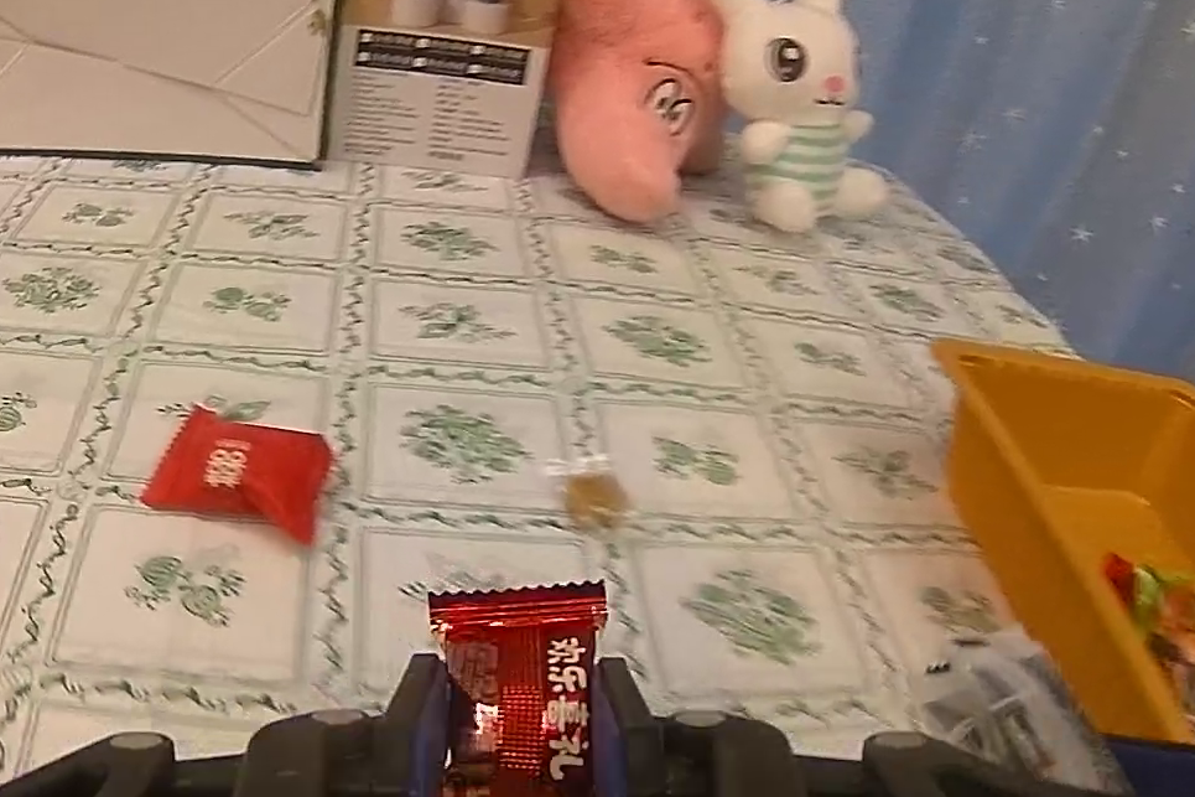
For someone standing behind the camera and facing the same way, is the bunny at x=800, y=97 to their left or right of the dark red candy at x=521, y=704?

right

Of the statements the bunny at x=800, y=97 is nearer or the red packet at x=238, y=472 is nearer, regarding closeness to the lens, which one holds?

the red packet is nearer

In a frame centered on the plush at x=640, y=78 with image x pointing right, is the x coordinate of the red packet at x=238, y=472 positive or negative?

negative

Which way, right or left, should the view swing so the shot moves off the red packet at x=238, y=472 and onto the dark red candy at x=521, y=704?

right

Which direction, right or left, would you tug the tray at x=1167, y=462 to get it farther from the middle of the image?

right

On a centred gripper, which side is a bumper pad against the bunny at x=800, y=97 least needed, left or right?

left

